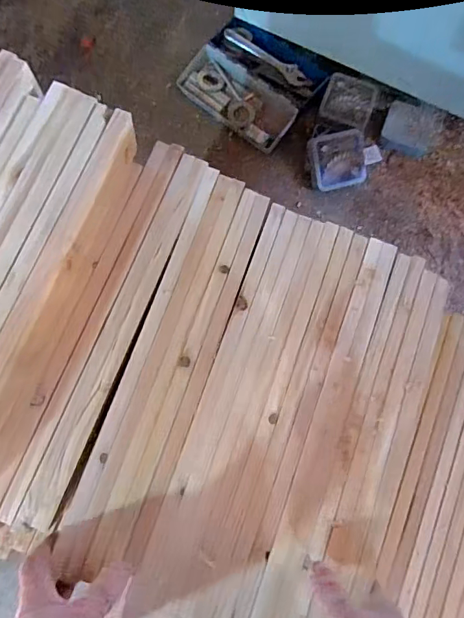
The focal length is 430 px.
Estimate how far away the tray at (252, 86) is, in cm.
135.4
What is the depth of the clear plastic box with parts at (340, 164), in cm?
129.8
